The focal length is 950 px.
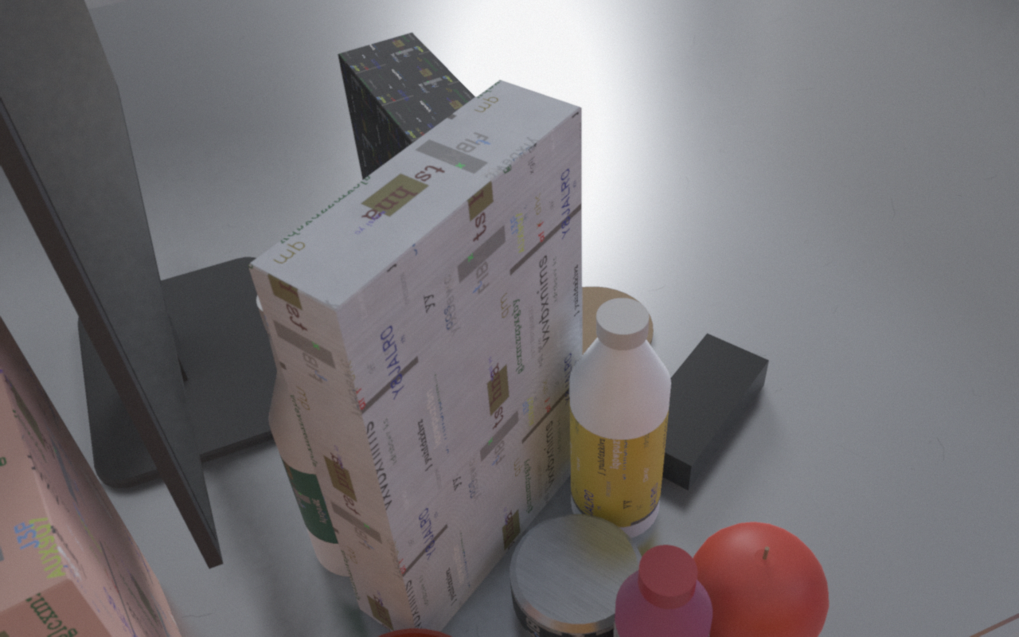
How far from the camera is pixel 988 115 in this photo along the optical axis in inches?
38.95

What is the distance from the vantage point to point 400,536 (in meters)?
0.510

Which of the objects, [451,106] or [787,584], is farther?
[451,106]

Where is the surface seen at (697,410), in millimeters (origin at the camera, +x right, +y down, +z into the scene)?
(137, 67, 689)

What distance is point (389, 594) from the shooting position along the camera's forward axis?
1.852ft

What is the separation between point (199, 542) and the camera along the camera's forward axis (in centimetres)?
50.4

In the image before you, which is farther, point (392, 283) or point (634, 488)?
point (634, 488)

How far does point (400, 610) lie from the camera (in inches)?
22.47

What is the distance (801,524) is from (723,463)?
7.0 centimetres

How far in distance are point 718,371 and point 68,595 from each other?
50.5 centimetres

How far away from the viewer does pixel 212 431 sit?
724 mm

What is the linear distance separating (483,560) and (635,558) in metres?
0.099

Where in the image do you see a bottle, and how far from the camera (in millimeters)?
[618,420], 560 millimeters

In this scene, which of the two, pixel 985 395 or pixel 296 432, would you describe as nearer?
pixel 296 432

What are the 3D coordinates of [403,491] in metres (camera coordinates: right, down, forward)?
(-0.055, 0.090, 0.494)

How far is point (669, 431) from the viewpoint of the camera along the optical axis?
0.677 metres

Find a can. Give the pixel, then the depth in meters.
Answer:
(571, 576), 0.591 meters

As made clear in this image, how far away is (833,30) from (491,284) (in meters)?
0.828

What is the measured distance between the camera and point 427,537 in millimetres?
539
